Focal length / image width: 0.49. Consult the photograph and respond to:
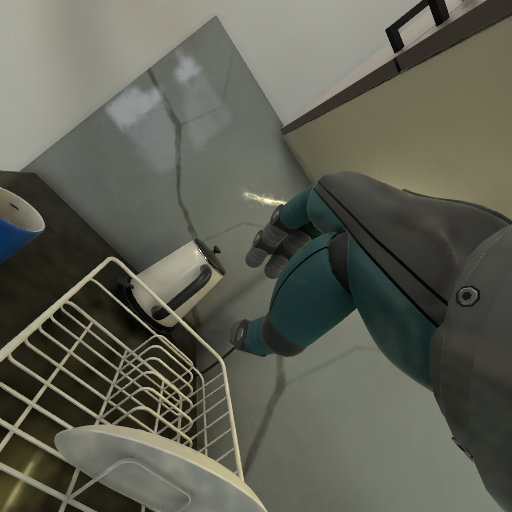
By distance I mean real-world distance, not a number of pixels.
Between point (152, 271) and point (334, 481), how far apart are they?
0.509m

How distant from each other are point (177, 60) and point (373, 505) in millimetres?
916

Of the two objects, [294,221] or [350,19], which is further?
[350,19]

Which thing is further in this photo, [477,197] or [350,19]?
[350,19]

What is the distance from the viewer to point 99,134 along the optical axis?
2.222ft

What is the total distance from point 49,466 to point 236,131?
75.7 centimetres

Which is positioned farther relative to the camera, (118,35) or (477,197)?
(118,35)

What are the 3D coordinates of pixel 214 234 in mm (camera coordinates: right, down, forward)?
(-127, -66, 809)

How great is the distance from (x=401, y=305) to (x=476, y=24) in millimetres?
326

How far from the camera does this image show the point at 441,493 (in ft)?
0.838

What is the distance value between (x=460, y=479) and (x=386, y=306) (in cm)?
32.5

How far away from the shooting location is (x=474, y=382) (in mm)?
40

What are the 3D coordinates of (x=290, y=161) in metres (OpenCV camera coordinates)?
(0.105, -0.287, 0.801)

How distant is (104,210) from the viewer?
726 millimetres

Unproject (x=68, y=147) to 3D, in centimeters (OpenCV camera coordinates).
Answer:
(-47.6, -27.6, 67.0)

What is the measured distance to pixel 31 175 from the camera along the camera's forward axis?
25.39 inches

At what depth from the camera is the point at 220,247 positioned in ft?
2.703

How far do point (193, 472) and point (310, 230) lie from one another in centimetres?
23.5

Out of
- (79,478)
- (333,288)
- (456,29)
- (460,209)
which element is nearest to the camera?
(460,209)

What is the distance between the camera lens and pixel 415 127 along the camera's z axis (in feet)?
1.195

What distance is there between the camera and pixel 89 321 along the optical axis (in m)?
0.469

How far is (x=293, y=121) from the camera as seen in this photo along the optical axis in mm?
654

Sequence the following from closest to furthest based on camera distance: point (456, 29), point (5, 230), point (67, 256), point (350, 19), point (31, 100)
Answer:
1. point (456, 29)
2. point (5, 230)
3. point (67, 256)
4. point (31, 100)
5. point (350, 19)
